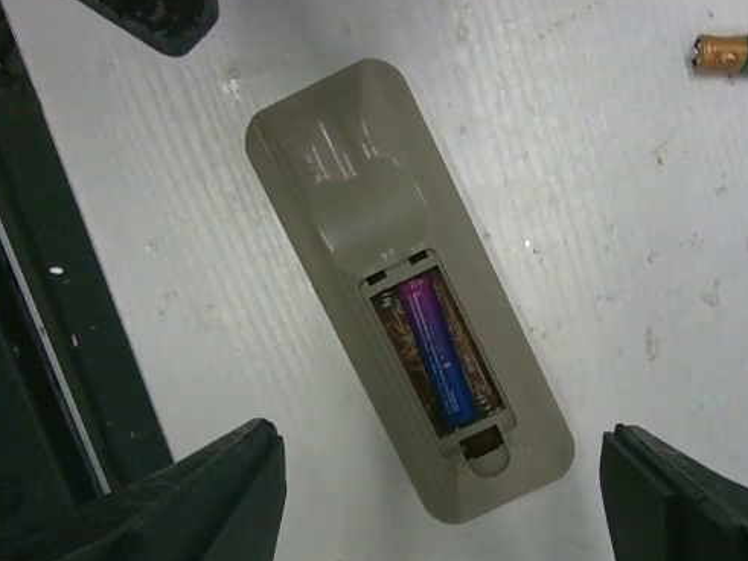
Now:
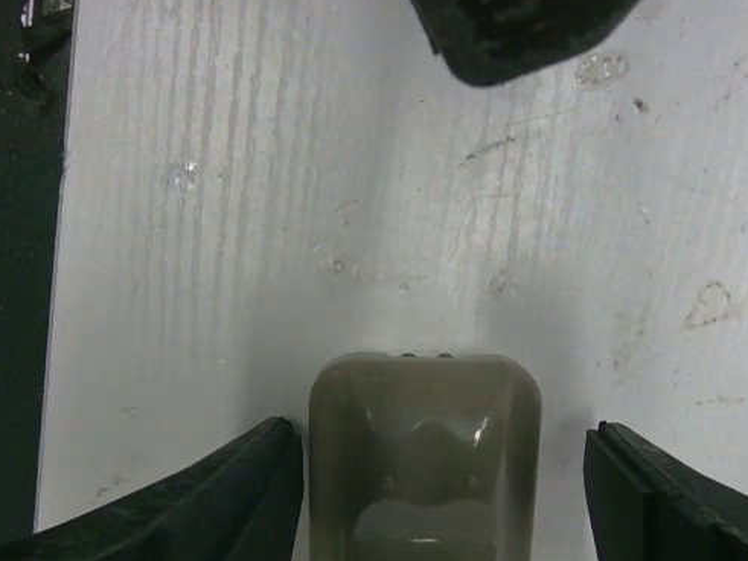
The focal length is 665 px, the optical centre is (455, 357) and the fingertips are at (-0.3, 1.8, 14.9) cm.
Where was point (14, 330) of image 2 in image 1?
[72, 247]
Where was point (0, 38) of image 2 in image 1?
out of view
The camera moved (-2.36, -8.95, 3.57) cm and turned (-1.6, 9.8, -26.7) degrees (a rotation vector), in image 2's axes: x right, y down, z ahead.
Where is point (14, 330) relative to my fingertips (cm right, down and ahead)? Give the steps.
In image 1: (72, 247)
Lens distortion: small
Corrected for the turn = (72, 247) rotated by (1.6, -9.8, 26.7) degrees = (14, 6)
Disparity in y = 6 − 330 = -324 px
Pixels from centre = 6 − 357 = -351 px
Depth = (focal length × move down − pixels from centre × move ahead) / disparity = (665 × (-8.95) − (-351) × 3.57) / (-324) = (-5951.75 − (-1253.07)) / (-324) = -4698.68 / (-324) = 14.5 cm
Right of the camera ≈ -9.8 cm
Down from the camera ≈ -0.6 cm
Offset = (right, down, depth) − fingertips = (-9.8, -0.6, 14.5) − (-0.3, 1.8, 14.9) = (-9.5, -2.4, -0.4) cm
Would the fingertips close on that exact spot? no
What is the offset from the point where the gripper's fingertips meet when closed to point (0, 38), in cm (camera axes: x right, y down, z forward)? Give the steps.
In image 1: out of view, so can't triangulate
Estimated depth ≈ 13.3 cm
Right of the camera ≈ -9.3 cm
Down from the camera ≈ -6.5 cm
Offset = (right, down, depth) − fingertips = (-9.3, -6.5, 13.3) − (-0.3, 1.8, 14.9) = (-9.0, -8.3, -1.6) cm
Would the fingertips close on that exact spot? no
